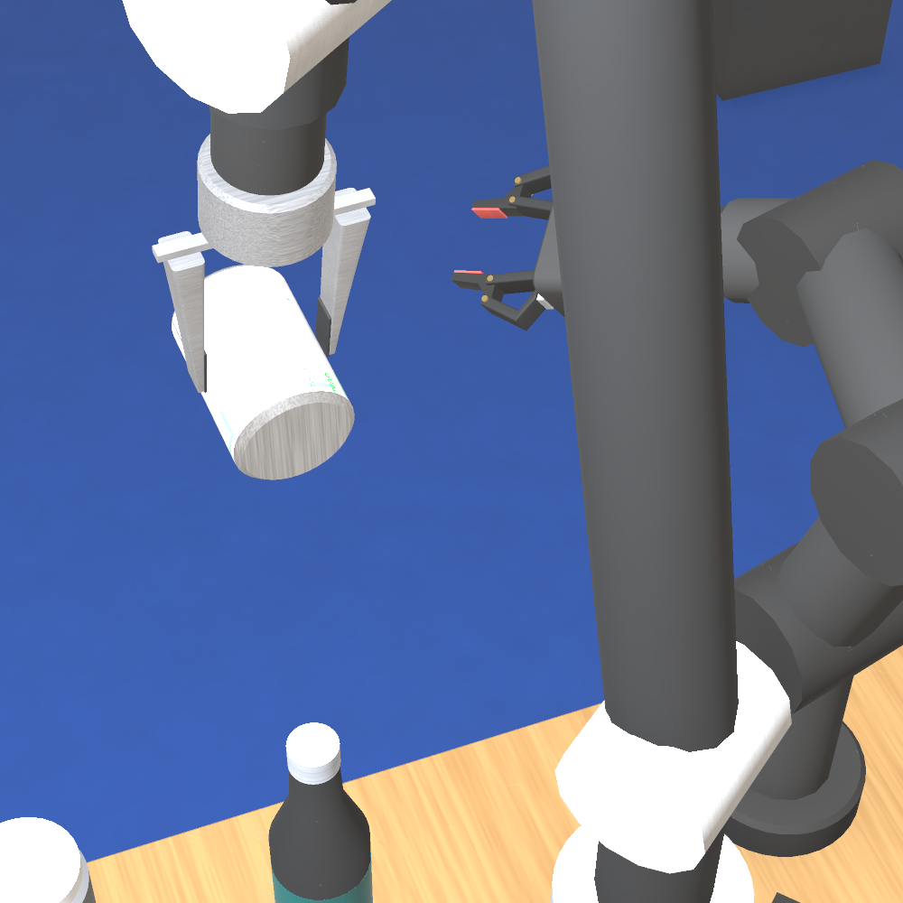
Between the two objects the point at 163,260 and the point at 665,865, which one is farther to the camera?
the point at 665,865

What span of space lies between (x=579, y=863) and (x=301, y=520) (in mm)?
1250

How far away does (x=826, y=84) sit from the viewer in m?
3.141

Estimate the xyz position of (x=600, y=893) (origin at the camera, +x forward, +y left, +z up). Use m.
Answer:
(1.302, -0.094, -0.278)

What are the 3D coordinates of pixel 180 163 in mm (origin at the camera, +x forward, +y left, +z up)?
(3002, 393, 416)

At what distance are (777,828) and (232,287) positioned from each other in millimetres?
505

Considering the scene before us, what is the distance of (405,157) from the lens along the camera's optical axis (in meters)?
3.015

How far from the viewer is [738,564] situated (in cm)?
249.8

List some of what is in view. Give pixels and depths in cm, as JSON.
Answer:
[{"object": "can", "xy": [268, 376], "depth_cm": 115.9}]

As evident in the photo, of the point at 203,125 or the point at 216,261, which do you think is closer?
the point at 216,261

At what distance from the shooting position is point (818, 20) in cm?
306.1

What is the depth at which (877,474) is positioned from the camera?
1068 millimetres

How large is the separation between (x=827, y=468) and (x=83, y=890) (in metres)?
0.493

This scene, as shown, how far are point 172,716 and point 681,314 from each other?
58.98 inches

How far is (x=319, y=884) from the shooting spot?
120.9 centimetres

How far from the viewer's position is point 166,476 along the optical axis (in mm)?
2588

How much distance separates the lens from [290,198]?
1053 mm

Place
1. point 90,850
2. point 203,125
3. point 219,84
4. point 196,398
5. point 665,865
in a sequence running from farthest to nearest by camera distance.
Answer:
point 203,125 > point 196,398 > point 90,850 > point 665,865 > point 219,84
